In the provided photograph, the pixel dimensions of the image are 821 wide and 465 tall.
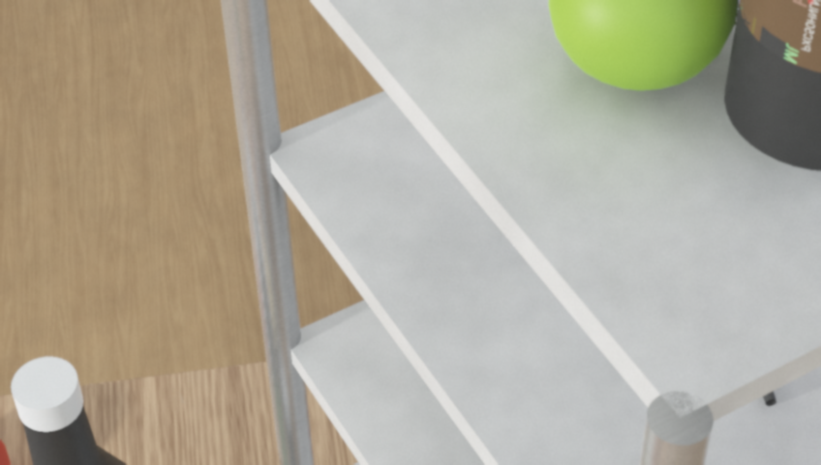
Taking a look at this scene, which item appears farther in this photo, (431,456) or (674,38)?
(431,456)

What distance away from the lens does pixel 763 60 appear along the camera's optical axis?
0.512 metres

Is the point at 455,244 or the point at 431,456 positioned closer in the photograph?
the point at 455,244

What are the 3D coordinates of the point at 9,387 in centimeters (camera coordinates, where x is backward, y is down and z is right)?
(-208.4, 18.8, -48.8)

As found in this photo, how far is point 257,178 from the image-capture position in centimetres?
73.4

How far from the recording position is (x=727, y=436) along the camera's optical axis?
62.4 cm

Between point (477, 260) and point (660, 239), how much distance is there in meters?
0.179

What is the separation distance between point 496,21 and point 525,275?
13.4 centimetres

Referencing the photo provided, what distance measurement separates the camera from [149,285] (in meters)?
2.189

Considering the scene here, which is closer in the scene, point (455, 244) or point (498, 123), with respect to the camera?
point (498, 123)

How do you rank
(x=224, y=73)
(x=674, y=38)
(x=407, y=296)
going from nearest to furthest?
(x=674, y=38) < (x=407, y=296) < (x=224, y=73)

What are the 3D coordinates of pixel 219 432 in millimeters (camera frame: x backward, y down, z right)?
(-1131, 132, -126)

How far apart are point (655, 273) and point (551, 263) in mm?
31

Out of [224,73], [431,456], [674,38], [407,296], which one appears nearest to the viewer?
[674,38]

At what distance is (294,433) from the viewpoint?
0.873 m

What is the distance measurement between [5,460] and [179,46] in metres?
1.484

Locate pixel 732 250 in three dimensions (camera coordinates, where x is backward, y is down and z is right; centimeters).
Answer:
(-50.7, 0.5, 9.5)

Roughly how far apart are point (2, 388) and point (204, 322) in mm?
259

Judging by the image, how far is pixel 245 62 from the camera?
68.4 cm

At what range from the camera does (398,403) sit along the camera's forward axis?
2.629ft

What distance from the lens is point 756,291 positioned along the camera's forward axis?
1.630ft

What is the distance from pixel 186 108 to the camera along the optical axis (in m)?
2.407

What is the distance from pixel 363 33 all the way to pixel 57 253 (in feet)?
5.625
